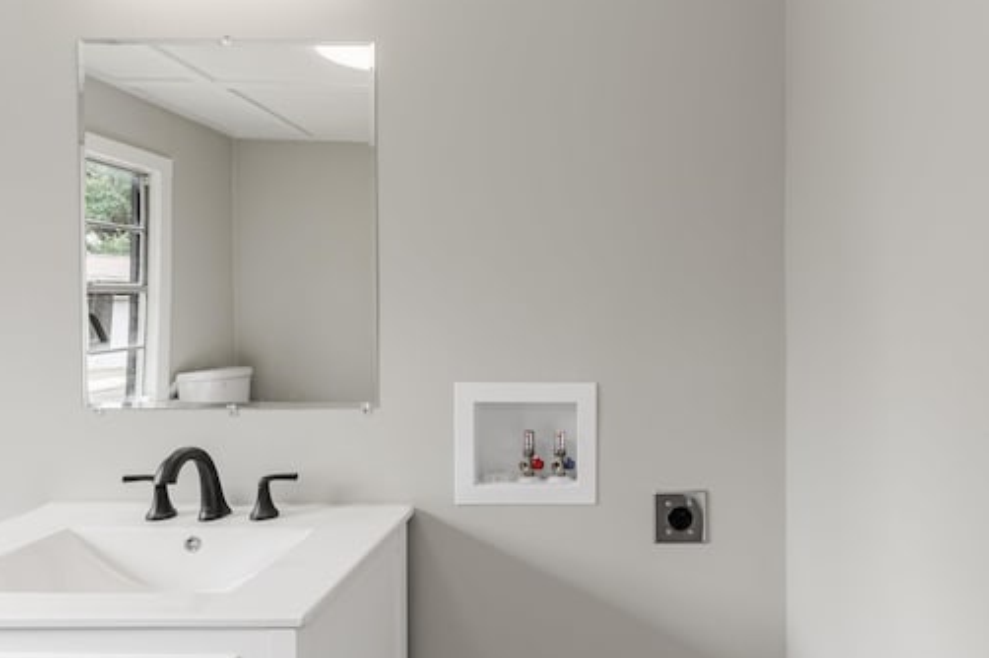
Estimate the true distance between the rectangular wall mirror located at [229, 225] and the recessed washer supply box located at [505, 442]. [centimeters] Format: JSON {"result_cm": 71}
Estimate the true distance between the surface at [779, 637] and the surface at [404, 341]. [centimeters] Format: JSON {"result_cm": 98}
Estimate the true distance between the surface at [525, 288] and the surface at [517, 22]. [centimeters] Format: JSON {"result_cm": 54}
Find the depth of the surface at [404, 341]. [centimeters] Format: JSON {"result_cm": 206}
